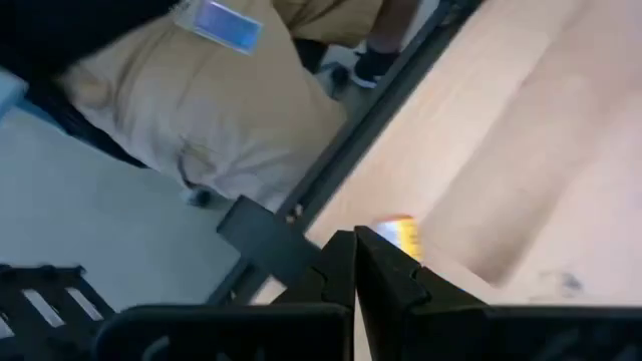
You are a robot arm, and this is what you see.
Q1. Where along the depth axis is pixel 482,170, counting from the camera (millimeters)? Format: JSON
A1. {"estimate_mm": 164}

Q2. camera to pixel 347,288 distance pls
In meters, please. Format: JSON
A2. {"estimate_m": 0.065}

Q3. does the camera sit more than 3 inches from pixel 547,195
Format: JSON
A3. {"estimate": true}

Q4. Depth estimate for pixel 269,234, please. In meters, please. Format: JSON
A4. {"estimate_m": 0.165}

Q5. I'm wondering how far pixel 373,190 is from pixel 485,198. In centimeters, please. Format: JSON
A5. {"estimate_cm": 5.5}

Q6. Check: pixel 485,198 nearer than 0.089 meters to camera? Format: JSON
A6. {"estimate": false}

